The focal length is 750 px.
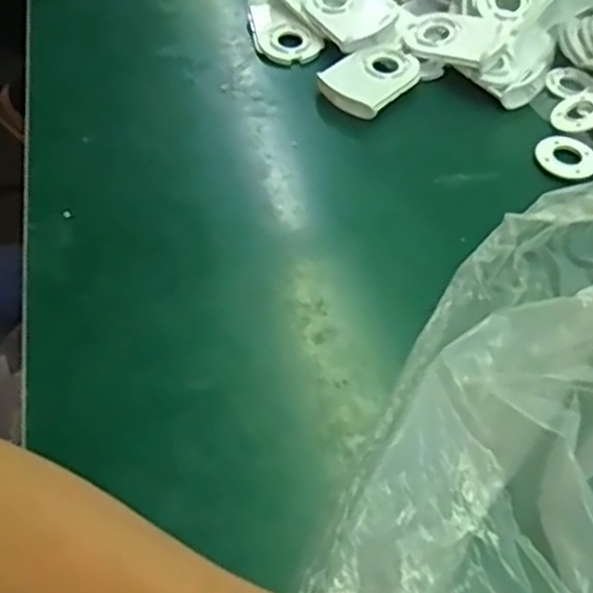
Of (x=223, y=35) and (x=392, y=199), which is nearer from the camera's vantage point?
(x=392, y=199)

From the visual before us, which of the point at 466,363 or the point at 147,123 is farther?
the point at 147,123

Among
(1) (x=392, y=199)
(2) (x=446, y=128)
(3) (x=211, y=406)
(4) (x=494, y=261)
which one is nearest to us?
(3) (x=211, y=406)

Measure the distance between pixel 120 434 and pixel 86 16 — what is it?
1.250 feet

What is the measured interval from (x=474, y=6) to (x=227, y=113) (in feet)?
0.777

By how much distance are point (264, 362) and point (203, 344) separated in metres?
0.036

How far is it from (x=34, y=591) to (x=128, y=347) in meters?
0.153

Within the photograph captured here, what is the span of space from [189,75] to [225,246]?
7.19 inches

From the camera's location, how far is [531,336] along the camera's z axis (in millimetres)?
382

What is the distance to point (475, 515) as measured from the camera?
0.364 meters

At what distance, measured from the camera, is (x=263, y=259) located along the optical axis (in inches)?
18.57

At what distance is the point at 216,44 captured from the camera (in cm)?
61.6

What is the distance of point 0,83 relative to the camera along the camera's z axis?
1.733 metres

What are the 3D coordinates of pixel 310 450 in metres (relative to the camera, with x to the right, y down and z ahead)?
(0.008, 0.077, 0.393)

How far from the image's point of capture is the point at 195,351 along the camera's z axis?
43.1 centimetres

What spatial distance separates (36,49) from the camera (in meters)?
0.581

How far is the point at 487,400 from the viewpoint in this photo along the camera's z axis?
1.243 ft

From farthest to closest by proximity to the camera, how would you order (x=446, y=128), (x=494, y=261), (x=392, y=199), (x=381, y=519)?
1. (x=446, y=128)
2. (x=392, y=199)
3. (x=494, y=261)
4. (x=381, y=519)

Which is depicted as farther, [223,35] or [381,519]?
[223,35]

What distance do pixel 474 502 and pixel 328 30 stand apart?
16.16 inches

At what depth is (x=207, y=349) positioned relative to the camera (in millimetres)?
432

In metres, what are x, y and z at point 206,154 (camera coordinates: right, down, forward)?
(-0.063, -0.102, 0.529)

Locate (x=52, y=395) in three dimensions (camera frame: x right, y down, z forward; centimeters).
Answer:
(-12.7, 5.0, 40.9)
